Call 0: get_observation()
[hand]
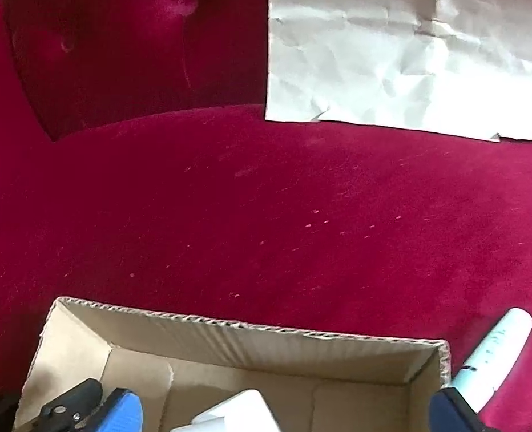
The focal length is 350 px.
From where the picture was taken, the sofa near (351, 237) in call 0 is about 254mm away.
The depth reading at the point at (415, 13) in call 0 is 298mm.
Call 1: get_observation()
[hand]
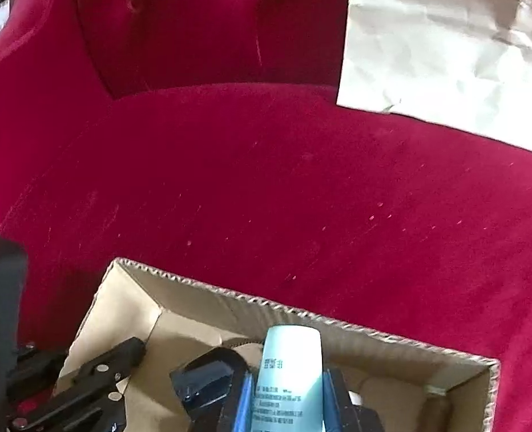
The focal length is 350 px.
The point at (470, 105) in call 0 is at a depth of 322mm.
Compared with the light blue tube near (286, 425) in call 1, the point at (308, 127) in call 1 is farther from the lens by 245mm.
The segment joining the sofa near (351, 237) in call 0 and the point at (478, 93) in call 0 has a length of 239mm.
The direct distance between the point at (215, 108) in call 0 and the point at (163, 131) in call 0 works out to 67mm.
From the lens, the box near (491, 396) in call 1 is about 112mm away.
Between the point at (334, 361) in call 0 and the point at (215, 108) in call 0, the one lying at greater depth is the point at (215, 108) in call 0.
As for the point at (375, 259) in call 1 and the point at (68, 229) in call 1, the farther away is the point at (68, 229) in call 1.
